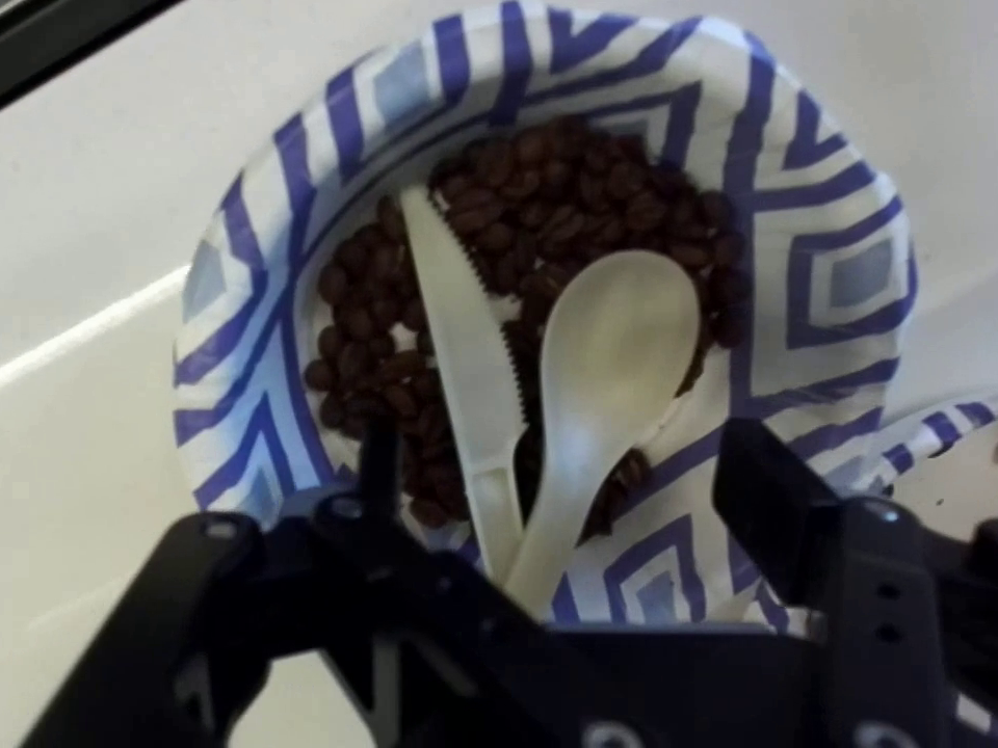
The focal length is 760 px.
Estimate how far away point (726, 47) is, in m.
0.13
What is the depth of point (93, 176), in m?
0.17
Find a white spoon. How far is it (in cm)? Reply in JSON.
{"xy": [622, 328], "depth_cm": 17.5}
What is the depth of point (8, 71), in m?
0.20
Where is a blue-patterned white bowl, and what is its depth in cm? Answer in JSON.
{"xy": [516, 63], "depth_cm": 13.0}
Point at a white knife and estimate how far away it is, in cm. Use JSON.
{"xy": [474, 359], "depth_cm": 17.2}
